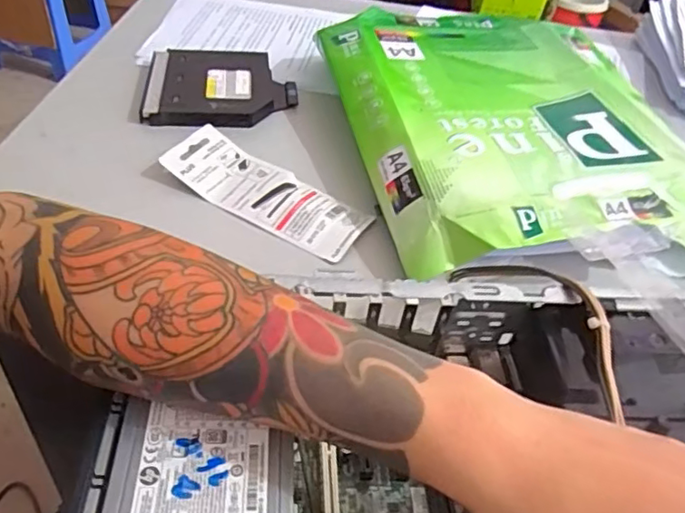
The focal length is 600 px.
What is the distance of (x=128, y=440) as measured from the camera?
0.806ft

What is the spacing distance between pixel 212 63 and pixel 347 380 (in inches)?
20.62

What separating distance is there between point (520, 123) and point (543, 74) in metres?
0.107

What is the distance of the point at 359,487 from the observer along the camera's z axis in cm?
33.5

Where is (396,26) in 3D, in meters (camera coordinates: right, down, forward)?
(0.058, -0.252, 0.655)

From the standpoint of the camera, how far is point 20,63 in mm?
2333

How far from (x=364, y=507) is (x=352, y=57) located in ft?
1.389

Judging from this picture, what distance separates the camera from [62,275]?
236 mm

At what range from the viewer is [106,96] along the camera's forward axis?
0.601 metres

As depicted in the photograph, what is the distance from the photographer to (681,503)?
19.6 cm

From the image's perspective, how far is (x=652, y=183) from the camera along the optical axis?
0.472 m

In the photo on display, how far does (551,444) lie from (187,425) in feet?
0.471

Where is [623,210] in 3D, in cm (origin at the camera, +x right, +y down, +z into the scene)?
(20.2, -3.4, 45.0)

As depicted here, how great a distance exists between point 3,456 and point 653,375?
1.126 meters

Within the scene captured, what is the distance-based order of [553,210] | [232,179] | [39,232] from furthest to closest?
[232,179]
[553,210]
[39,232]

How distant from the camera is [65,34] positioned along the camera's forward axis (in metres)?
2.141

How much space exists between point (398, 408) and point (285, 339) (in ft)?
0.161

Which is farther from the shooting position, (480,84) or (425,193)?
(480,84)

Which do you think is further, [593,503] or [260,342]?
[260,342]

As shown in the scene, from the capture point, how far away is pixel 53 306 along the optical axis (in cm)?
23.6

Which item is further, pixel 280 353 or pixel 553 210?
pixel 553 210

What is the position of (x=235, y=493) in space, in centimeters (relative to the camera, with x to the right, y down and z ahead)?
(-4.3, 9.3, 23.4)

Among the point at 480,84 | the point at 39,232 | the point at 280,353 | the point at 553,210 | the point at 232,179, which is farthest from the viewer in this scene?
the point at 480,84
